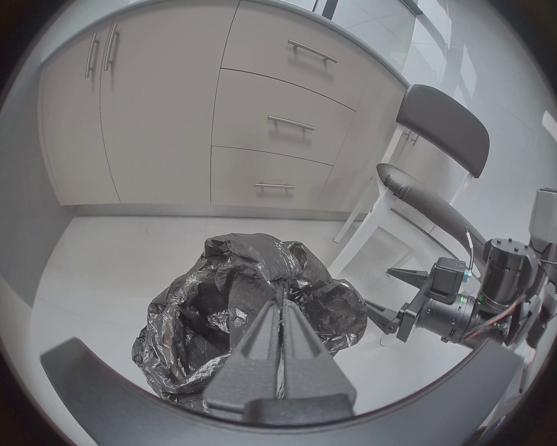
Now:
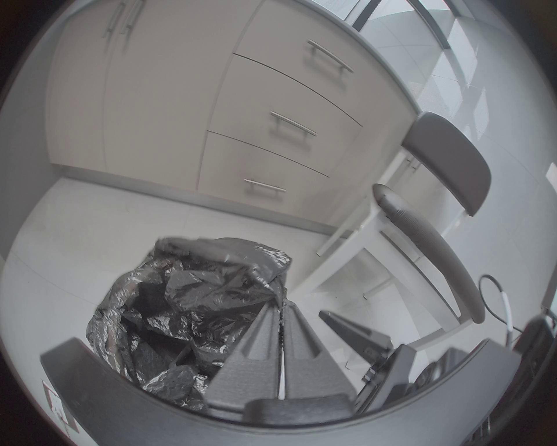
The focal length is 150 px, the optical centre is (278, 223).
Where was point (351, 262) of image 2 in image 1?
[369, 244]
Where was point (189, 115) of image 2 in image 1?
[190, 134]
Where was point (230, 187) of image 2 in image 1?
[242, 194]
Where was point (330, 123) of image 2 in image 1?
[324, 114]
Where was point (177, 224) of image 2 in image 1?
[198, 238]
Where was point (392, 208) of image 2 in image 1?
[397, 186]
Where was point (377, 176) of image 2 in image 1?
[379, 155]
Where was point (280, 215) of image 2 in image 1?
[293, 211]
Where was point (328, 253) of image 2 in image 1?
[345, 238]
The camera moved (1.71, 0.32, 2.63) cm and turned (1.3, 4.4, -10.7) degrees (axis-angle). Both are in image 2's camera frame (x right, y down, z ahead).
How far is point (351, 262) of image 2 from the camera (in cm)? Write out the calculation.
In image 1: (369, 244)
Lens distortion: too large to triangulate
Estimated depth ≈ 81.5 cm
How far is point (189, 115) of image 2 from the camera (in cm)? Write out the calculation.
In image 1: (190, 134)
Lens distortion: too large to triangulate
Estimated depth ≈ 32.0 cm
